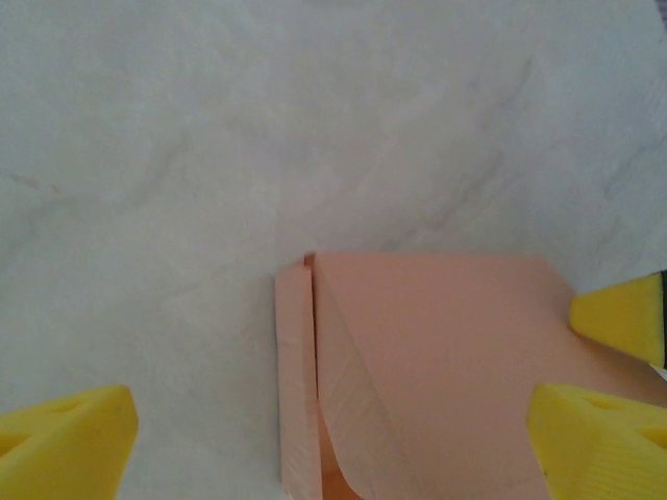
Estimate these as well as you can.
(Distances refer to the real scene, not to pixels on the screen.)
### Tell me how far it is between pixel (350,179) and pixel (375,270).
roughly 7.5 centimeters

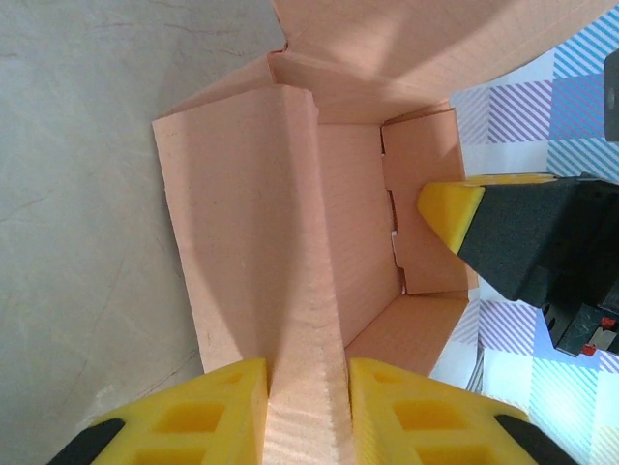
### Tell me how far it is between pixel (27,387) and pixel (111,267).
roughly 2.8 centimeters

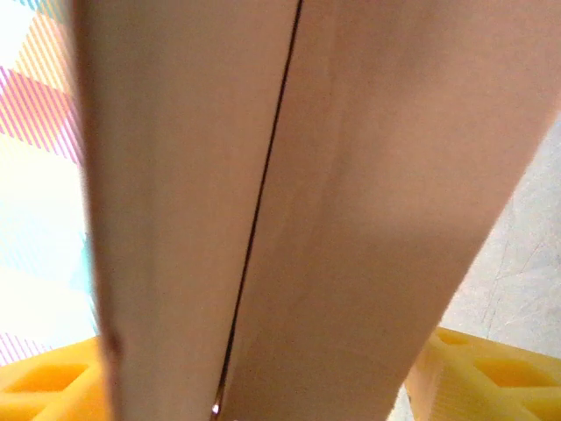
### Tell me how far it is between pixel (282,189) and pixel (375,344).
roughly 3.8 centimeters

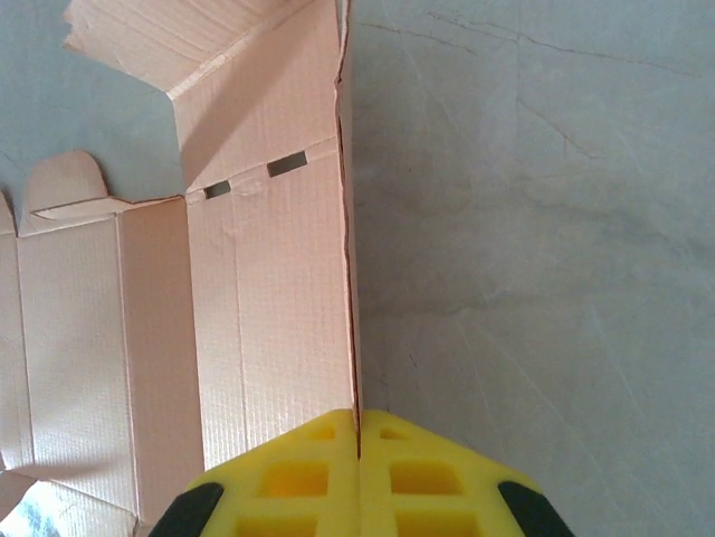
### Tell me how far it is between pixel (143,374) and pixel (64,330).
roughly 6.5 centimeters

